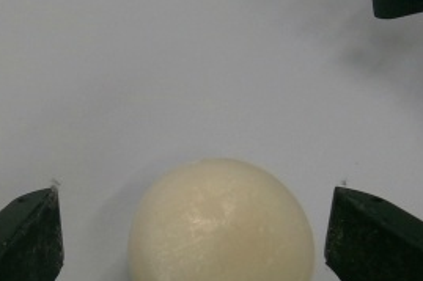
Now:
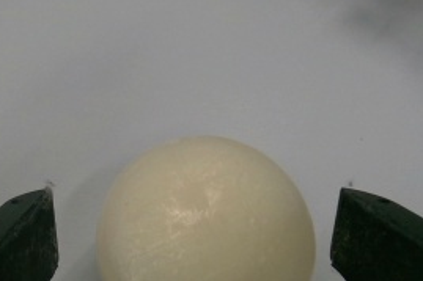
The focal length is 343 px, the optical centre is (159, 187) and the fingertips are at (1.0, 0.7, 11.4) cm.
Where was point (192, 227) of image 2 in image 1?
[211, 233]
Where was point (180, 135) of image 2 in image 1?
[196, 157]
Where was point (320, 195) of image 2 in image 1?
[318, 210]
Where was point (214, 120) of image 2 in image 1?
[226, 144]
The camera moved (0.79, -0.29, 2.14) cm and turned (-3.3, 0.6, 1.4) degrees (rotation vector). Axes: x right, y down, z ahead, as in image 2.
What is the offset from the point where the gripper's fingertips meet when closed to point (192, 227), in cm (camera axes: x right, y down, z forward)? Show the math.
Match in image 1: (211, 233)
Lens distortion: small
Without the rotation = (211, 233) rotated by (3.3, -0.6, -1.4) degrees = (208, 212)
Disparity in x = 208 - 192 = 16 px
Pixels from centre = 208 - 159 = 49 px
Depth = (focal length · move right - pixels from centre · move ahead) / disparity = (343 · 0.79 - 49 · 2.14) / 16 = (270.97 - 104.86) / 16 = 166.11 / 16 = 10.4 cm
Right of the camera = (x - centre x) · depth / focal length = (192 - 159) · 10.4 / 343 = 1.0 cm
Down from the camera = (y - centre y) · depth / focal length = (227 - 187) · 10.4 / 343 = 1.2 cm
From the fingertips = (right, down, depth) - fingertips = (1.0, 1.2, 10.4) - (1.0, 0.7, 11.4) = (0.0, 0.5, -1.0) cm
Between the fingers? yes
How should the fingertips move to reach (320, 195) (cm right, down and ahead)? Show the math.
Match in image 1: (318, 210)
Lens distortion: small
Without the rotation = (318, 210) rotated by (3.3, -0.6, -1.4) degrees = (314, 186)
Disparity in y = 186 - 195 = -9 px, too small to triangulate
Estimated depth ≈ 14.5 cm
Right of the camera = (x - centre x) · depth / focal length = (320 - 159) · 14.5 / 343 = 6.8 cm
Down from the camera = (y - centre y) · depth / focal length = (195 - 187) · 14.5 / 343 = 0.3 cm
From the fingertips = (right, down, depth) - fingertips = (6.8, 0.3, 14.5) - (1.0, 0.7, 11.4) = (5.8, -0.4, 3.1) cm
Between the fingers? no
